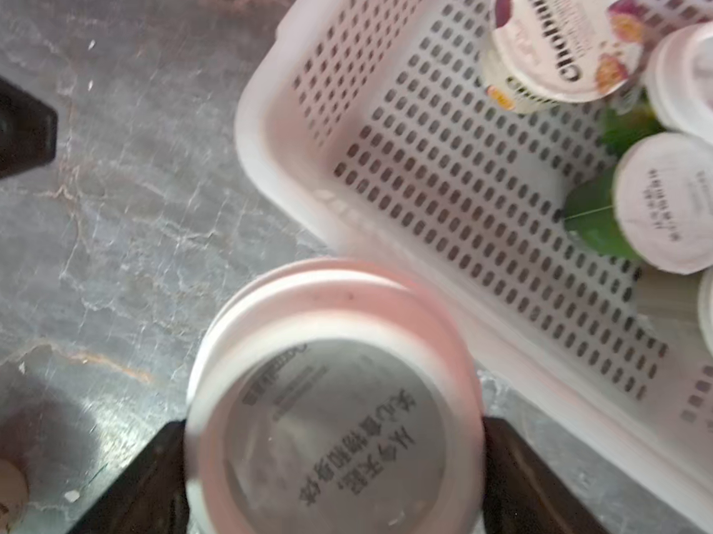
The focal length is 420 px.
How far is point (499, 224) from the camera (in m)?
0.296
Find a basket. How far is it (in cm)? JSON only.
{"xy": [427, 181], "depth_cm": 30.2}
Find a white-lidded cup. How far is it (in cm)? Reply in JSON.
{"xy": [335, 439], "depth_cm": 9.2}
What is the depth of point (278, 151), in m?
0.205
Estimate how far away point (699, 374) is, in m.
0.277
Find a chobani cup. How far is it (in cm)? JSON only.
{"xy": [660, 207], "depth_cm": 23.4}
